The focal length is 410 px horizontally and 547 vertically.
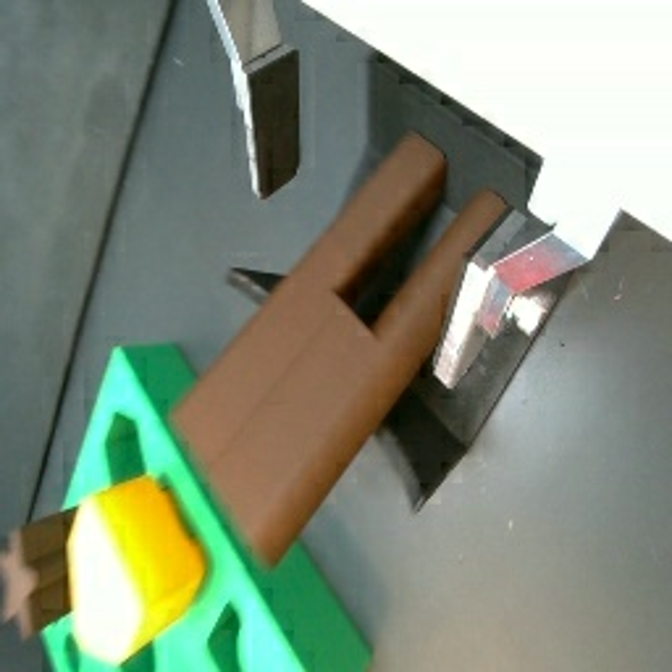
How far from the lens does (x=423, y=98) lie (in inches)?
7.41

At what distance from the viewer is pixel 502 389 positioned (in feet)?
0.660

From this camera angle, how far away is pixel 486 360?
203 mm

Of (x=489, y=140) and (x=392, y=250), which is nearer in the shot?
(x=489, y=140)

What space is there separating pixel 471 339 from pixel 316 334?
0.068m

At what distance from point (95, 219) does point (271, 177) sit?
27.6cm

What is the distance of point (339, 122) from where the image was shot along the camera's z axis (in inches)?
9.93

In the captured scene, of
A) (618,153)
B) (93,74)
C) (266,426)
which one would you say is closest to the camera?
(618,153)

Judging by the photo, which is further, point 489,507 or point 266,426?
point 489,507

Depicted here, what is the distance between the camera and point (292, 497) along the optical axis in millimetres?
151

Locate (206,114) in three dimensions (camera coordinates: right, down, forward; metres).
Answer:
(-0.094, -0.129, 0.313)

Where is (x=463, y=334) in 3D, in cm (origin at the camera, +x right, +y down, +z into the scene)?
(3.9, -0.1, 11.8)

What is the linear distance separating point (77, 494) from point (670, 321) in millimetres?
393

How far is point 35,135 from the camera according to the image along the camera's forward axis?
337 mm

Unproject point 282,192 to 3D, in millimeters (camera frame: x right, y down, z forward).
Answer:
(-31, -74, 277)

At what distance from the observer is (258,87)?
0.485 ft

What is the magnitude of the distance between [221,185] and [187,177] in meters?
0.039

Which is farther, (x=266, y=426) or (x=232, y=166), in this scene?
(x=232, y=166)

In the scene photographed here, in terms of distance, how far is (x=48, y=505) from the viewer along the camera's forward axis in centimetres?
45.5

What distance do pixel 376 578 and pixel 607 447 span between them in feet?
0.444

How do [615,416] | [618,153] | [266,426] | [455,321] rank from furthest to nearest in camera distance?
[615,416] → [266,426] → [455,321] → [618,153]

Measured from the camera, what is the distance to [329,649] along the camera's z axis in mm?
233

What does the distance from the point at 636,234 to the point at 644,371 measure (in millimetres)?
45
